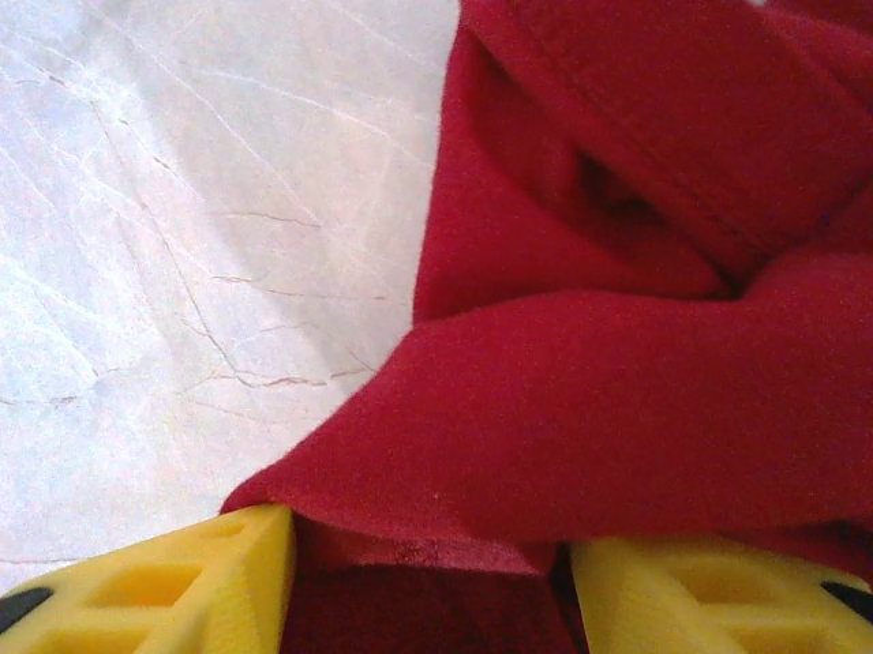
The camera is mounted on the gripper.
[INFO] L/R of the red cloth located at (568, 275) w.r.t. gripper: Right.
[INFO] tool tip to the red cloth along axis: 2.4 centimetres.
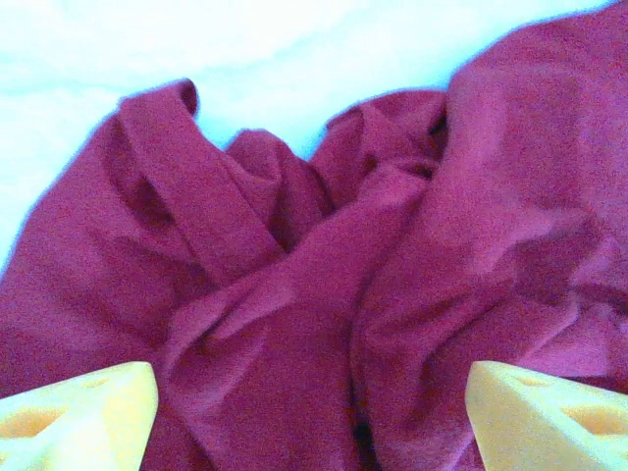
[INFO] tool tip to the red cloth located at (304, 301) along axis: 4.0 centimetres.
